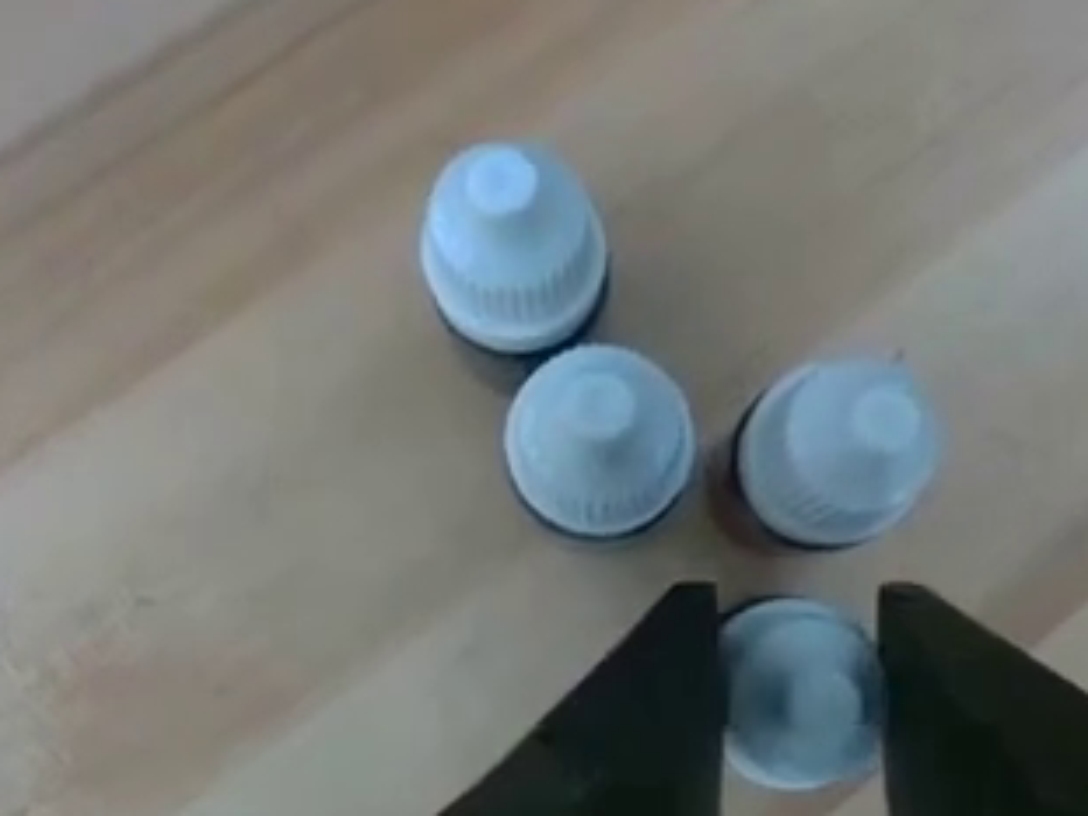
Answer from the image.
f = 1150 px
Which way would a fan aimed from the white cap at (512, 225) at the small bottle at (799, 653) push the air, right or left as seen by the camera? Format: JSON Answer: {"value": "right"}
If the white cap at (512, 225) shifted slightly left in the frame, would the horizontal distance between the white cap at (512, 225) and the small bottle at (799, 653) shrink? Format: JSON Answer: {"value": "no"}
